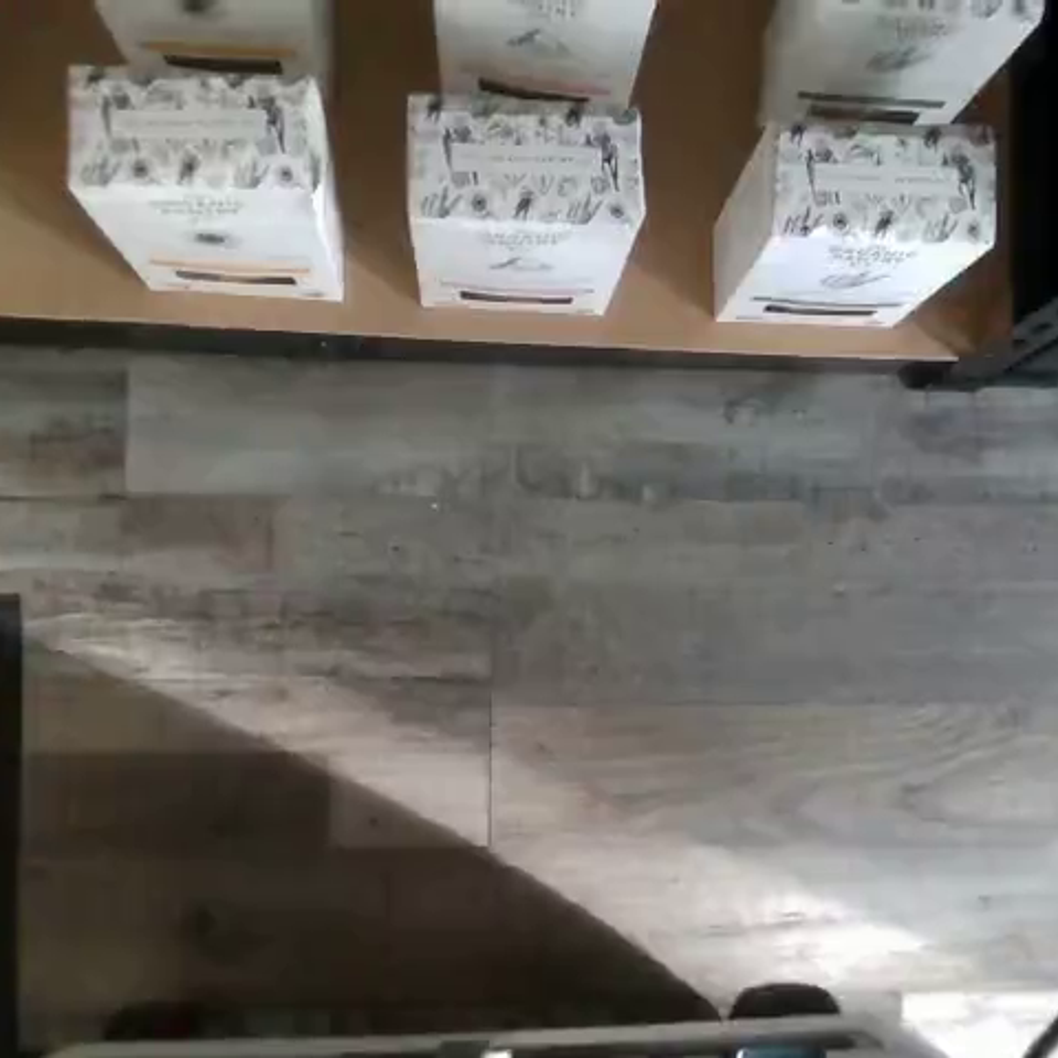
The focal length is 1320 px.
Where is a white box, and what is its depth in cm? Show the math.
Position in the image: (203, 170)
Edges: (70, 175), (334, 190)
Size in pixels = √((334 - 70)² + (190 - 175)²) = 264 px
True size ≈ 12.9 cm
Distance from the camera = focal length · true size / size in pixels = 1320 · 12.9 / 264 = 64.5 cm
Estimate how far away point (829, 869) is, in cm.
91.8
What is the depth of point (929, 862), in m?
0.925
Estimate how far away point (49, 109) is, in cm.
84.8
